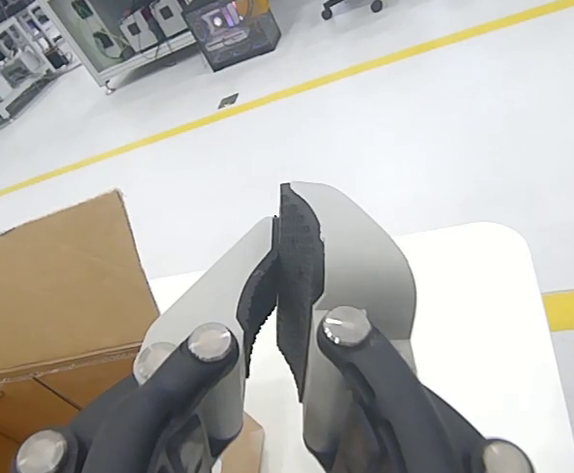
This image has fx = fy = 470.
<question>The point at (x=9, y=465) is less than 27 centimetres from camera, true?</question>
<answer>No.</answer>
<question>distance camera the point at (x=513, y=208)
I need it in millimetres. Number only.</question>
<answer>1281</answer>
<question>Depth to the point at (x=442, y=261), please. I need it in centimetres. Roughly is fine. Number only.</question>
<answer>49</answer>
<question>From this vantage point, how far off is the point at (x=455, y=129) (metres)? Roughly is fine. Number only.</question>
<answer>1.62</answer>
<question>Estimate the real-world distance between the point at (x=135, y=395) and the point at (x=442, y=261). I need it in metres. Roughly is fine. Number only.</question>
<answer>0.45</answer>
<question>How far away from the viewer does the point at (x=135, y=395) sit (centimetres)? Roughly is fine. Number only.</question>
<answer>8</answer>
